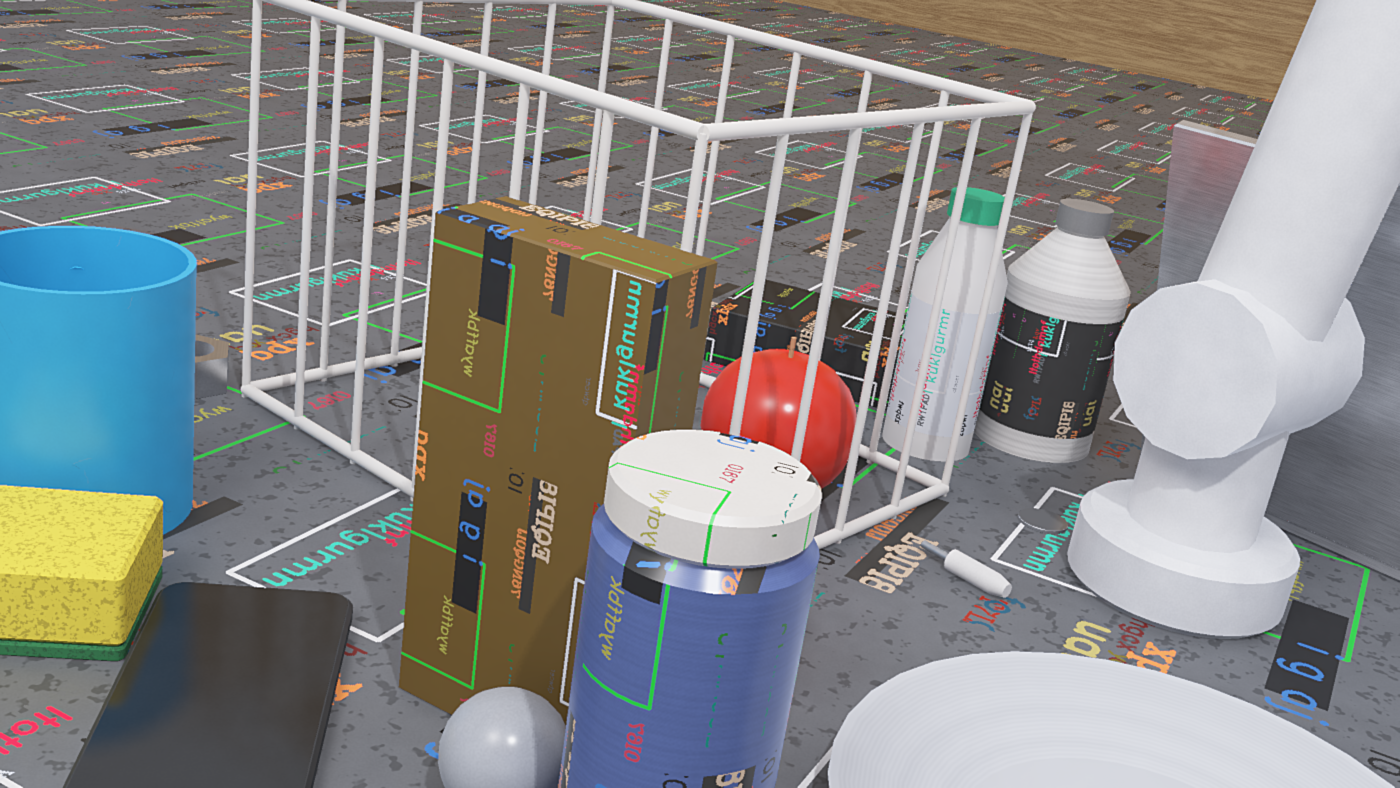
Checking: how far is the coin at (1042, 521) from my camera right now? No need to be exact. About 0.74 m.
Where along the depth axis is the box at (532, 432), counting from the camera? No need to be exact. About 0.46 m.
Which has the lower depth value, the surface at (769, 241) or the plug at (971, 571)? The surface at (769, 241).
